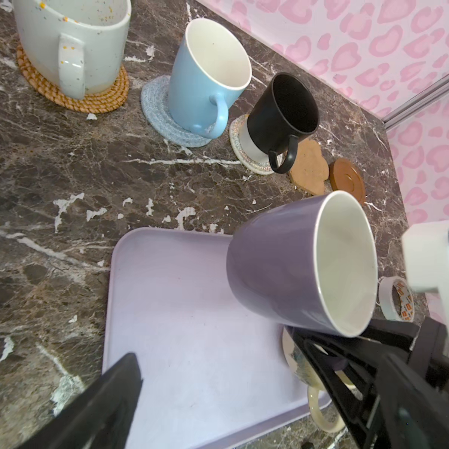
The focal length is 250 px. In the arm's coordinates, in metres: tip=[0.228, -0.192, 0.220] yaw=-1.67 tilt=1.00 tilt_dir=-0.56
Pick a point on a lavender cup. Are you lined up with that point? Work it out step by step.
Lavender cup: pixel (280, 268)
Spot straight below the gripper: (133, 348)
Offset right in the picture: about 0.040 m
Offset up in the picture: about 0.046 m
Picture right, in the arm's axes = (cos(yaw), sin(yaw)) = (cos(-1.67), sin(-1.67)) = (-0.099, -0.995)
Picture up, in the arm's axes = (-sin(yaw), cos(yaw)) = (0.995, -0.099)
Move = offset right * picture right + offset up * picture up = 0.040 * (-0.099, -0.995) + 0.046 * (0.995, -0.099) = (0.042, -0.044) m
New position = tip + move = (0.228, -0.192) + (0.042, -0.044) = (0.270, -0.236) m
Distance to move = sqrt(0.042^2 + (-0.044)^2) = 0.061 m
Lined up (within 0.02 m)? 0.061 >= 0.02, so no
